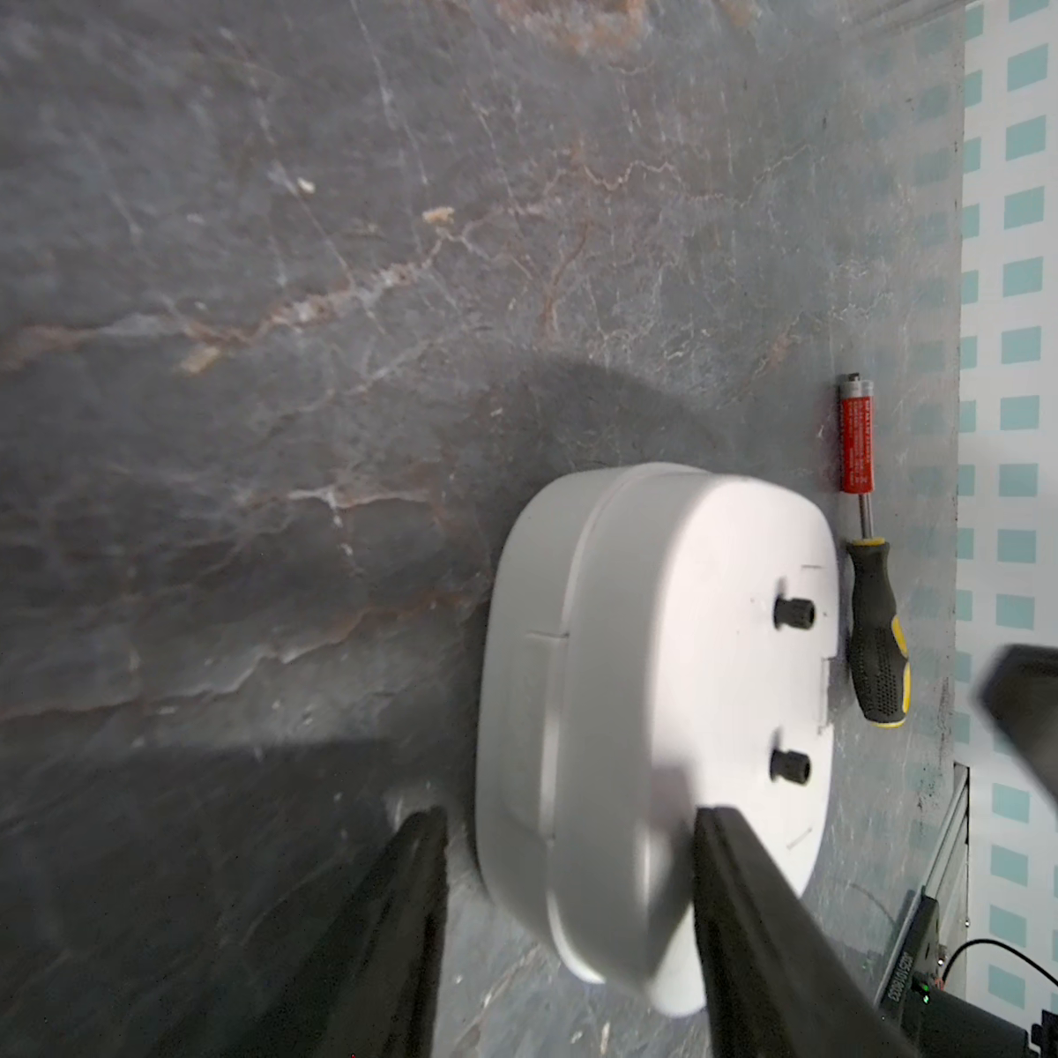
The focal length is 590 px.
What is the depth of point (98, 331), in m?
0.069
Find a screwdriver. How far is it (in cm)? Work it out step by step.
Position in the image: (879, 666)
Endpoints: (841, 380), (886, 727)
Size in the image = √((886 - 841)² + (727 - 380)²) = 350 px
Physical size ≈ 15.6 cm
Distance from the camera = focal length · physical size / size in the image = 590 · 15.6 / 350 = 26.3 cm
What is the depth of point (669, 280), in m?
0.161
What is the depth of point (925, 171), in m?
0.405
